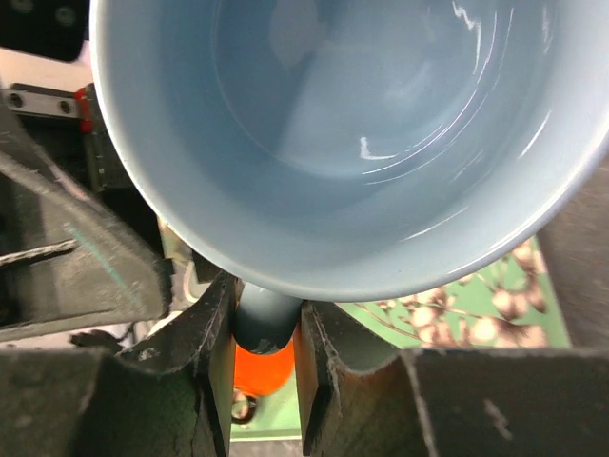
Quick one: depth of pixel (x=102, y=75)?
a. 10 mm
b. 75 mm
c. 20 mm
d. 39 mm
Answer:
b.
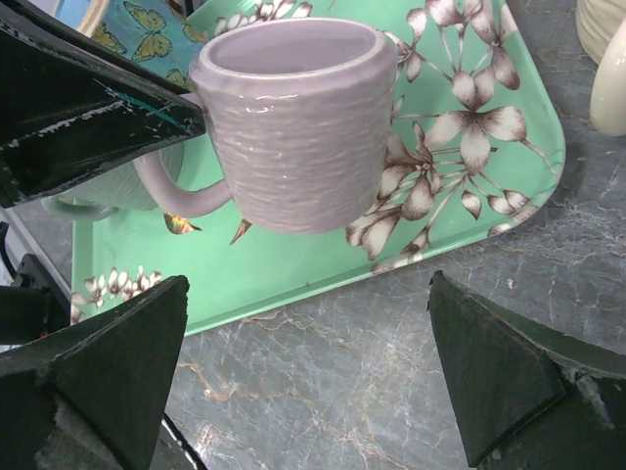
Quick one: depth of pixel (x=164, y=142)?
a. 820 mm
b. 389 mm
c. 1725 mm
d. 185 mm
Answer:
d.
